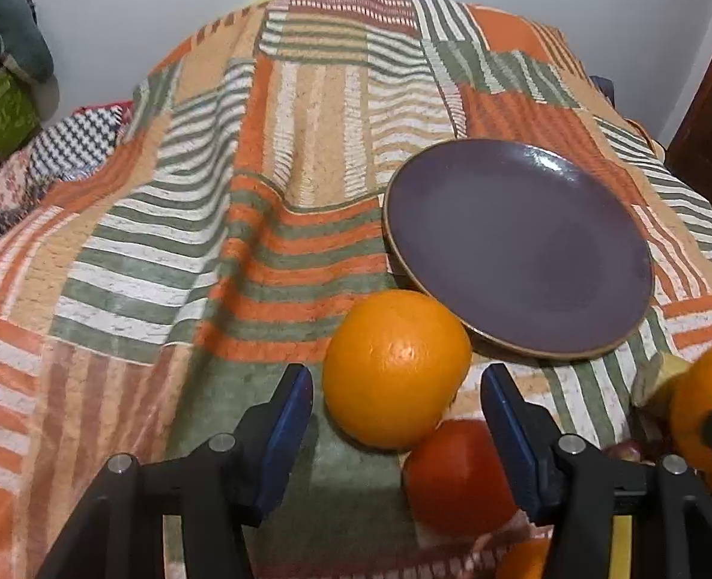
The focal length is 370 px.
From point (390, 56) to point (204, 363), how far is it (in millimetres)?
376

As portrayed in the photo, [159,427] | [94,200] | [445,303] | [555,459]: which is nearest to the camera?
[555,459]

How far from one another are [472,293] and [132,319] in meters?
0.195

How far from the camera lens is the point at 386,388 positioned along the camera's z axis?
0.126 m

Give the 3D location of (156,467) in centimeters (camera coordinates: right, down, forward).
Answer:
(-4.6, 4.0, 6.8)

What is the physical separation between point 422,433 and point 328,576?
0.239ft

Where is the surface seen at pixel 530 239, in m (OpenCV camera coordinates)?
(0.118, -0.033, 0.228)

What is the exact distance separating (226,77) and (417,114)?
18.6cm

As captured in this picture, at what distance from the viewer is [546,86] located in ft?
1.256

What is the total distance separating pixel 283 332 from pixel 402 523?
11.2 centimetres

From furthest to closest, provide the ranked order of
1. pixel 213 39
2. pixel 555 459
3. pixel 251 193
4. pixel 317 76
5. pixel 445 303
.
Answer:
pixel 213 39 → pixel 317 76 → pixel 251 193 → pixel 445 303 → pixel 555 459

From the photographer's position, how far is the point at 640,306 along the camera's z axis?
181 mm

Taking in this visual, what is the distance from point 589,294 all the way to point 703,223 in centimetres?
24.8

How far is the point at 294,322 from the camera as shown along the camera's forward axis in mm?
198

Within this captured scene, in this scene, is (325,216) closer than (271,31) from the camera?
Yes

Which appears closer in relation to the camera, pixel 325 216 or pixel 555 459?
pixel 555 459

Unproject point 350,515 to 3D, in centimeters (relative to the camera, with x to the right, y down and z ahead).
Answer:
(-0.5, 9.4, 13.3)

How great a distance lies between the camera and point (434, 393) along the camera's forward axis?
0.129 m

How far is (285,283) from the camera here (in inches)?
8.41

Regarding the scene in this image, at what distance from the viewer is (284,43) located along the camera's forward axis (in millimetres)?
331

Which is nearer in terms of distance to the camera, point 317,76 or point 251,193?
point 251,193

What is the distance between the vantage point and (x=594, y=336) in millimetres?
174

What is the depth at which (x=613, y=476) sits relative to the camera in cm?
5.6
